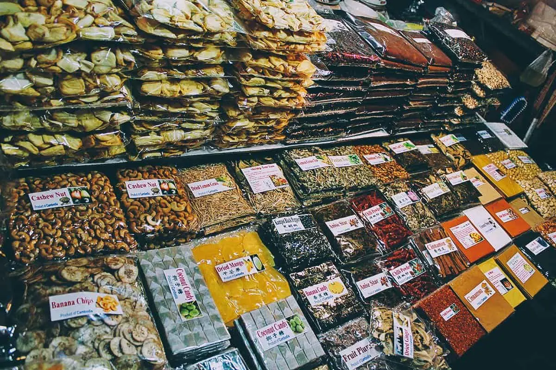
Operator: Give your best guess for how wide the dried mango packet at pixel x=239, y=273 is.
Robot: 170 millimeters.
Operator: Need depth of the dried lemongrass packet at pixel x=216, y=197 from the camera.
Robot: 1118 millimeters.
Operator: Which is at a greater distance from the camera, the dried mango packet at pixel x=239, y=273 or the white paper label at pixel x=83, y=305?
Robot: The dried mango packet.
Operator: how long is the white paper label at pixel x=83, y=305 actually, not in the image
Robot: 107 millimeters.
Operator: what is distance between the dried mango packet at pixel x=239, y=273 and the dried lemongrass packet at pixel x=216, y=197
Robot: 175 millimeters.
